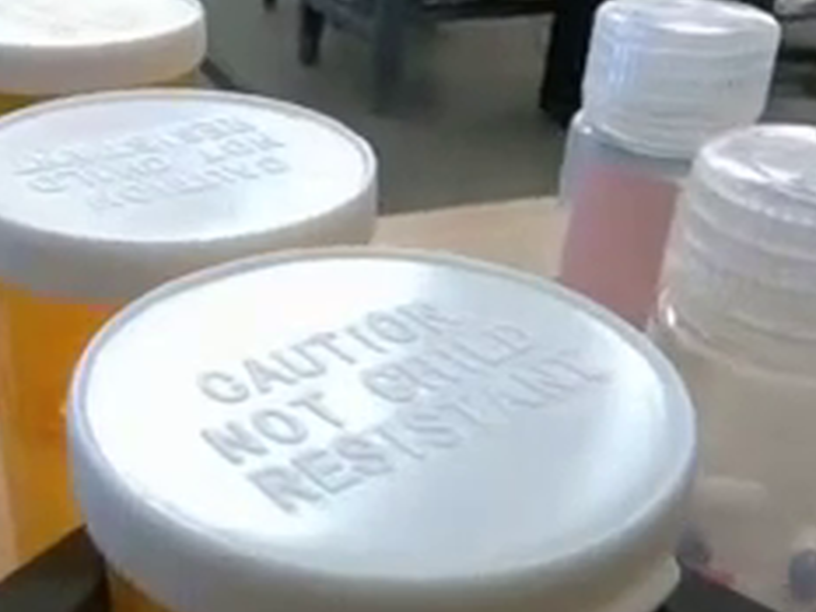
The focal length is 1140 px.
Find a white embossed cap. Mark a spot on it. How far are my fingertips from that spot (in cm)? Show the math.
Where the fingertips would meet: pixel (368, 581), depth ≈ 11.0 cm
White embossed cap: pixel (379, 589), depth ≈ 7.0 cm
Ahead = object depth - fingertip depth = 7.0 - 11.0 = -4.0 cm
Right of the fingertips ≈ -0.3 cm
Down from the fingertips ≈ -0.6 cm
Total distance = sqrt(ahead^2 + right^2 + down^2) = sqrt((-4.0)^2 + (-0.3)^2 + (-0.6)^2) = 4.1 cm
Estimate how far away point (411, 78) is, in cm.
372.5
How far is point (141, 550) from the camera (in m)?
0.075
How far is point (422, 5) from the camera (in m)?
3.550
